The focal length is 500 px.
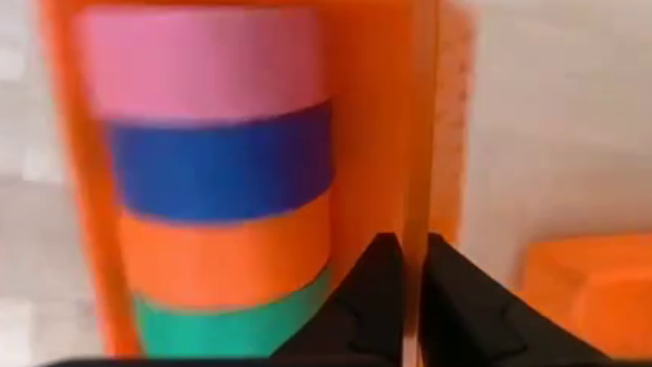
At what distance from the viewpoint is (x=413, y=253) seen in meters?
0.096

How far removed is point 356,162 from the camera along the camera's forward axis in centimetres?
12.8

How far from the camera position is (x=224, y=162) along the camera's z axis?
0.105 metres

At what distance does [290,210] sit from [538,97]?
13.7 cm

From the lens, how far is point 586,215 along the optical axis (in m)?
0.224

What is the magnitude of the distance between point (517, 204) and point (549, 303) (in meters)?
0.044

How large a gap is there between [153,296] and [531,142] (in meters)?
0.162

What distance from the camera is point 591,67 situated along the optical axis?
0.201m

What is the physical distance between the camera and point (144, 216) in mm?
113

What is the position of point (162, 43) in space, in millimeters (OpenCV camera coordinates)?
(-31, -26, 96)

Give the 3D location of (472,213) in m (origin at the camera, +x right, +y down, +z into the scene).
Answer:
(0.065, 0.013, 0.216)

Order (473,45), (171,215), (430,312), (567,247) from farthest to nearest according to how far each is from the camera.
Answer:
(567,247) → (473,45) → (171,215) → (430,312)

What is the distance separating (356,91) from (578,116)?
13.3 cm

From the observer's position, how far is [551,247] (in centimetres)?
21.8

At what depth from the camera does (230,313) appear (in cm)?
11.7

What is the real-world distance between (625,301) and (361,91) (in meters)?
0.201

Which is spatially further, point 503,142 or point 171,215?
point 503,142

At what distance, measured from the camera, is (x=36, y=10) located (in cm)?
16.7

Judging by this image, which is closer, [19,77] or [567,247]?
[19,77]

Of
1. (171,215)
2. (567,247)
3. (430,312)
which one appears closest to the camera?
(430,312)

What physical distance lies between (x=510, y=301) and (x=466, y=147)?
140 millimetres

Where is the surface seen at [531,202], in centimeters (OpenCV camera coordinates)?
(9.2, 0.9, 21.8)
